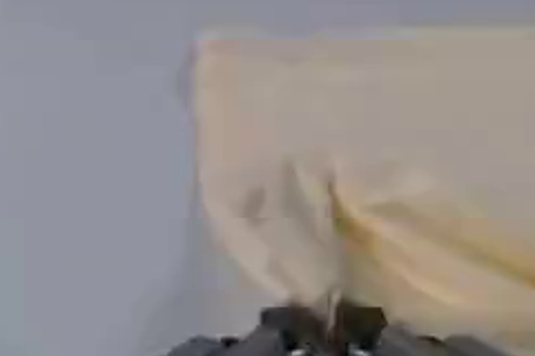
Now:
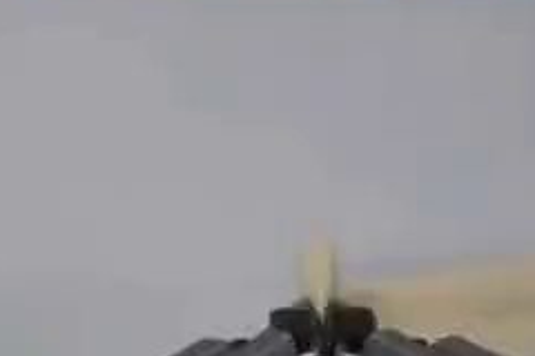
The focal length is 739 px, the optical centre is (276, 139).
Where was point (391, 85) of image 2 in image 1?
[364, 3]
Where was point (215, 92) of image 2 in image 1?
[209, 13]
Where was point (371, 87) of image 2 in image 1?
[345, 5]
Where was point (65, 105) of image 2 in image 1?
[84, 27]
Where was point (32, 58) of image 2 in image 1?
out of view
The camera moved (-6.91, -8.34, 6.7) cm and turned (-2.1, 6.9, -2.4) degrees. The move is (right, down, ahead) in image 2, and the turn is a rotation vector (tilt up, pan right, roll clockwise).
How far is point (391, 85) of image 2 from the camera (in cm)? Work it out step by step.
Same point in image 1: (364, 3)
Lens distortion: small
With the camera's turn undone = (364, 3) rotated by (2.1, -6.9, 2.4) degrees = (281, -22)
Parallax in x = 281 - 391 = -110 px
Pixels from centre = 281 - 276 = 5 px
Depth = (focal length · move right - pixels from centre · move ahead) / parallax = (739 · (-6.91) - 5 · 6.7) / (-110) = (-5106.49 - 33.5) / (-110) = -5139.99 / (-110) = 46.7 cm
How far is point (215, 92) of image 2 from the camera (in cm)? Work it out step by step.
Same point in image 1: (209, 13)
Lens distortion: small
With the camera's turn undone = (209, 13) rotated by (2.1, -6.9, 2.4) degrees = (123, -22)
Parallax in y = -22 - 92 = -114 px
Pixels from centre = -22 - 139 = -161 px
Depth = (focal length · move down - pixels from centre · move ahead) / parallax = (739 · (-8.34) - (-161) · 6.7) / (-114) = (-6163.26 - (-1078.7)) / (-114) = -5084.56 / (-114) = 44.6 cm
